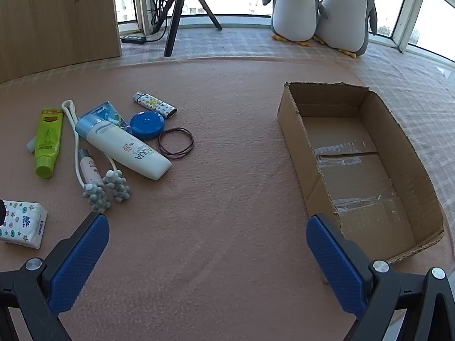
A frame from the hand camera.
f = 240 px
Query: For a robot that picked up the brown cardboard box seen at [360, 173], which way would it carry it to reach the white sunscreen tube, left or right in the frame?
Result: Left
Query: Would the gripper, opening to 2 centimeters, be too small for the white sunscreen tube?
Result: Yes
